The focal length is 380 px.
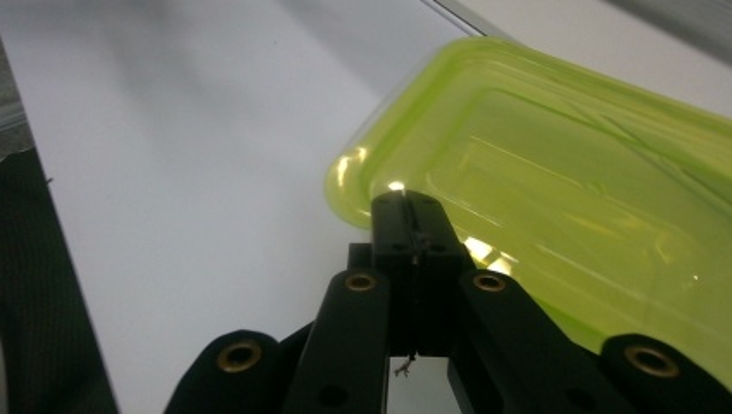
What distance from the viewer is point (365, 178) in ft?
0.577

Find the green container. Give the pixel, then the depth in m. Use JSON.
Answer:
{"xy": [553, 199], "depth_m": 0.167}

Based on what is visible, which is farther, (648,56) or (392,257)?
(648,56)

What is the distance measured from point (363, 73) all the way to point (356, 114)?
35mm

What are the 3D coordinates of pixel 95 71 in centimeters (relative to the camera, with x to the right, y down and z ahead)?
(-16.5, -8.3, 22.8)

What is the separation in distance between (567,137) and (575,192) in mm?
33

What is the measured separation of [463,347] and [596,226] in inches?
4.80

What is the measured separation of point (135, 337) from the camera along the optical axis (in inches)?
5.68

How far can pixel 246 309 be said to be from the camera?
0.492ft

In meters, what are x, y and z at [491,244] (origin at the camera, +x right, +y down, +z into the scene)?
(0.053, 0.016, 0.157)

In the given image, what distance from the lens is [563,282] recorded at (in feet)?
0.464

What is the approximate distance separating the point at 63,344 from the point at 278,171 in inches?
5.04

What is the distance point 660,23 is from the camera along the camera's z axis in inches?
8.98

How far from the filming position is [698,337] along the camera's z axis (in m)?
0.142

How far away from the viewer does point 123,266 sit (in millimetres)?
160

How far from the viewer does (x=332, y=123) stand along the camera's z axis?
8.03 inches

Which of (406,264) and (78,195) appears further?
(78,195)

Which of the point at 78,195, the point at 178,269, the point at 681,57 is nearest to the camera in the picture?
the point at 178,269
